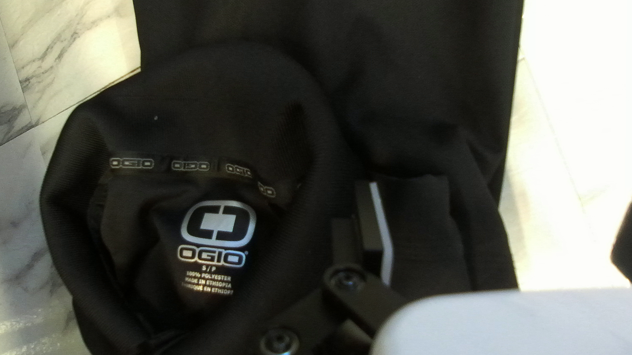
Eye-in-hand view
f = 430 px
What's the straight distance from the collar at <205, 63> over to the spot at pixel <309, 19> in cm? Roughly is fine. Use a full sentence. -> The distance from the collar at <205, 63> to the spot at pixel <309, 19> is 6 cm.
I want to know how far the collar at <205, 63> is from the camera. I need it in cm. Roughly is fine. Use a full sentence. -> The distance between the lens and the collar at <205, 63> is 21 cm.
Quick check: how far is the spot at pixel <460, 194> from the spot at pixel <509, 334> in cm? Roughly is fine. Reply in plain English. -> Straight-line distance, the spot at pixel <460, 194> to the spot at pixel <509, 334>: 12 cm.
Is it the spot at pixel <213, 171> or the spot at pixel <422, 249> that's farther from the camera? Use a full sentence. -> Between the spot at pixel <213, 171> and the spot at pixel <422, 249>, the object deeper in the scene is the spot at pixel <213, 171>.
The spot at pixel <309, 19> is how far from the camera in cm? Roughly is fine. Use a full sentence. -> Along the camera's viewing axis, the spot at pixel <309, 19> is 22 cm out.
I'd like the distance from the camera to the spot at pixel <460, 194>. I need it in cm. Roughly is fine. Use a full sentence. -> The camera's distance to the spot at pixel <460, 194> comes out to 19 cm.
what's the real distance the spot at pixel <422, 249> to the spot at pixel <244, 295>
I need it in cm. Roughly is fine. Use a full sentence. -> The straight-line distance between the spot at pixel <422, 249> and the spot at pixel <244, 295> is 8 cm.
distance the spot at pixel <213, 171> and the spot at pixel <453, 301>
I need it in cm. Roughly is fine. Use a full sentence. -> The distance separating the spot at pixel <213, 171> and the spot at pixel <453, 301> is roughly 16 cm.
